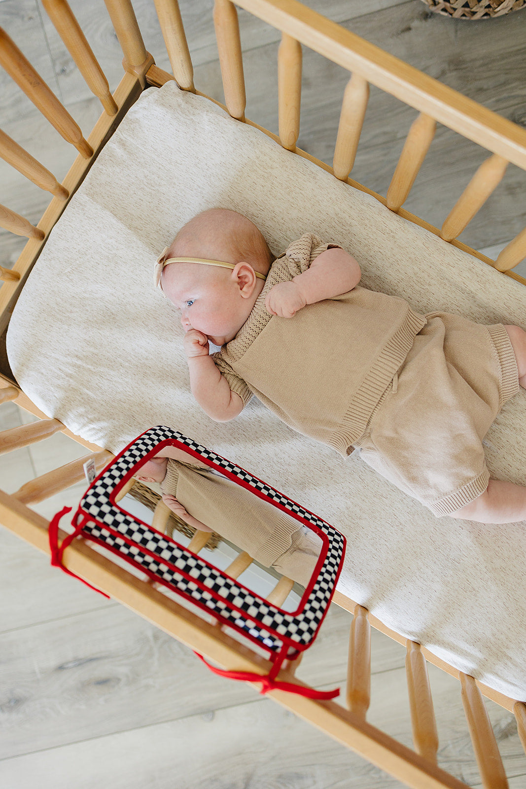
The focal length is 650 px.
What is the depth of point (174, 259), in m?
0.805
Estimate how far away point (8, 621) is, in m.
1.130
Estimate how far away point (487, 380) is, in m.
0.789
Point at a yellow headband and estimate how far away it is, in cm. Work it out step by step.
Pixel: (190, 260)
Endpoints: (155, 264), (264, 274)
Apparent size = √((264 - 155)² + (274 - 264)²) = 109 px
Physical size ≈ 13.8 cm
Distance from the camera = focal length × physical size / apparent size = 650 × 13.8 / 109 = 82.3 cm
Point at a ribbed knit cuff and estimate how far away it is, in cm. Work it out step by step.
Pixel: (506, 361)
Endpoints: (498, 323), (511, 396)
Apparent size = √((511 - 498)² + (396 - 323)²) = 74 px
Physical size ≈ 8.9 cm
Distance from the camera = focal length × physical size / apparent size = 650 × 8.9 / 74 = 78.2 cm
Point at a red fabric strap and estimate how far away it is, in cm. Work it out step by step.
Pixel: (270, 683)
Endpoints: (194, 653), (333, 698)
Apparent size = √((333 - 194)² + (698 - 653)²) = 146 px
Physical size ≈ 12.8 cm
Distance from the camera = focal length × physical size / apparent size = 650 × 12.8 / 146 = 57.0 cm
